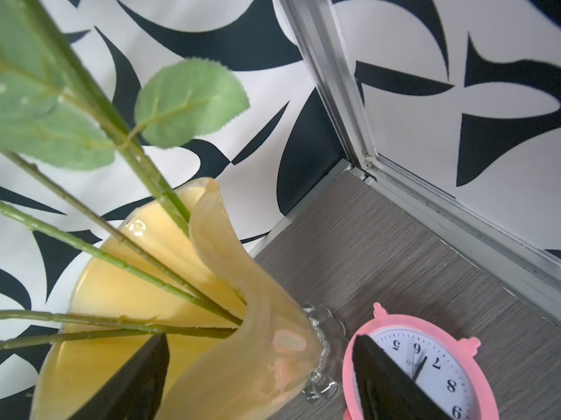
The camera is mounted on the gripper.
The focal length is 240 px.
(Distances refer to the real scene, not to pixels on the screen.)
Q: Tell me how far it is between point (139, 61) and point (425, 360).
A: Looks like 34.6 cm.
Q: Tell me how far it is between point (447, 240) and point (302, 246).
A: Looks like 17.3 cm.
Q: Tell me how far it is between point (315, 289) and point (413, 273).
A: Looks like 11.5 cm.
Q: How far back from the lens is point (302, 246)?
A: 34.6 cm from the camera.
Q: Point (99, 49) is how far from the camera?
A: Roughly 19.1 cm.
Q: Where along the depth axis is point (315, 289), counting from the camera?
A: Its depth is about 30.7 cm.
